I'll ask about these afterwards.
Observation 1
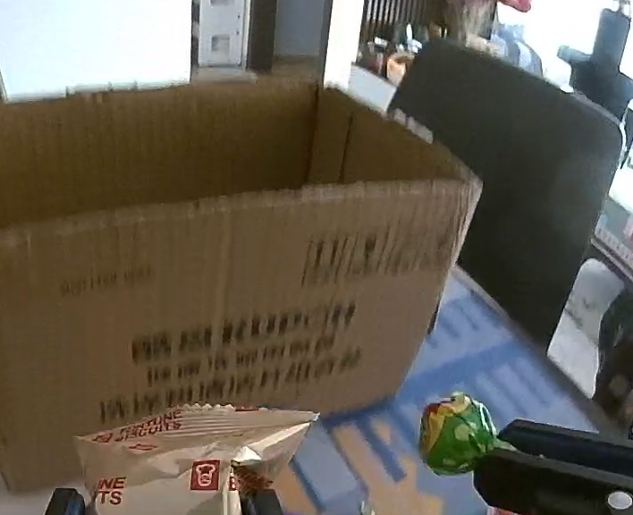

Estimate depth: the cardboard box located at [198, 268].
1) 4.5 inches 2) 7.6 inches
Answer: 2) 7.6 inches
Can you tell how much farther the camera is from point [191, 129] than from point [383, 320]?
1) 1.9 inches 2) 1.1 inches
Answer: 1) 1.9 inches
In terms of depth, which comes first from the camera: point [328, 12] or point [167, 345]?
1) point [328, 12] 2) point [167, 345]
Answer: 2) point [167, 345]
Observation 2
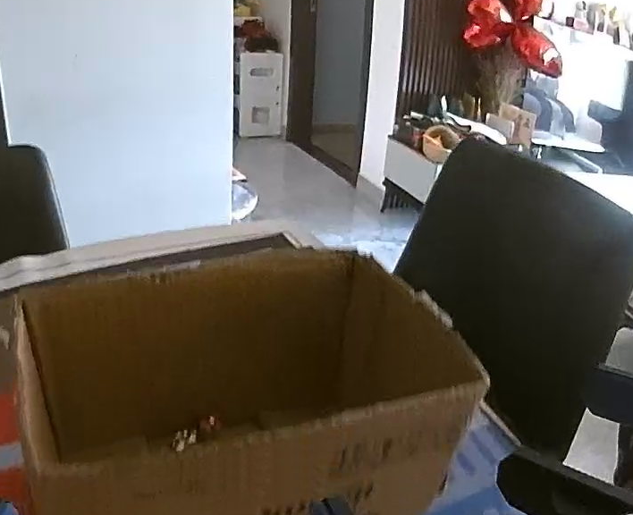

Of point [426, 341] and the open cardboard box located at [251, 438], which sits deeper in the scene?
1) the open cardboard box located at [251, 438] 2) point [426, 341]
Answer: 2) point [426, 341]
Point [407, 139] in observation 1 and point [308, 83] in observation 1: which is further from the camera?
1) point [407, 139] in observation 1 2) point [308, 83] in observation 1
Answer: 2) point [308, 83] in observation 1
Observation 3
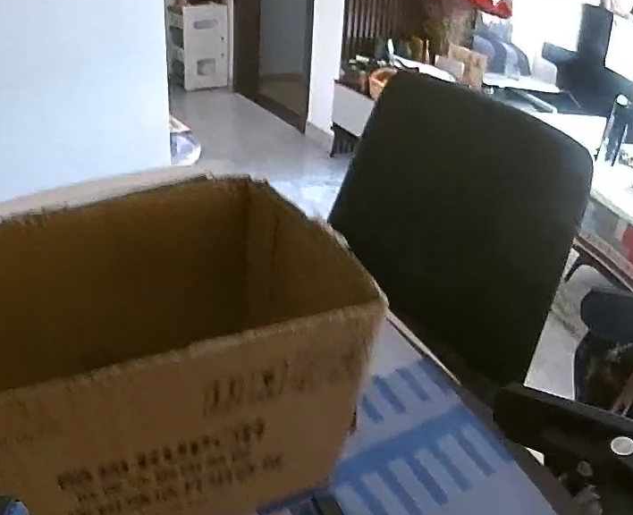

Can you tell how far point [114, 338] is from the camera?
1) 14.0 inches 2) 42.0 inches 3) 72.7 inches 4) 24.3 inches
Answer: 1) 14.0 inches
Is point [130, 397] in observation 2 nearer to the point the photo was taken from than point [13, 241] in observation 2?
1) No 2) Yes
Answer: 2) Yes
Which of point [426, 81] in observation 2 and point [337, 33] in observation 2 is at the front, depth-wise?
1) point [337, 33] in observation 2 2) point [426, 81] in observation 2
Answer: 2) point [426, 81] in observation 2
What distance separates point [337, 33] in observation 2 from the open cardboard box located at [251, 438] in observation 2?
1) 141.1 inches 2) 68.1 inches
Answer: 1) 141.1 inches
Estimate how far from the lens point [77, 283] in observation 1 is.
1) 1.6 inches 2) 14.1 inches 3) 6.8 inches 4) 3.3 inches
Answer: 3) 6.8 inches
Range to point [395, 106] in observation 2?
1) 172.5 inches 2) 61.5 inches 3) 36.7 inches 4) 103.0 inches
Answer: 4) 103.0 inches
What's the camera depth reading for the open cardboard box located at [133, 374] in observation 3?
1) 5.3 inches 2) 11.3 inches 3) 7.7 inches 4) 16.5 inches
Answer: 3) 7.7 inches
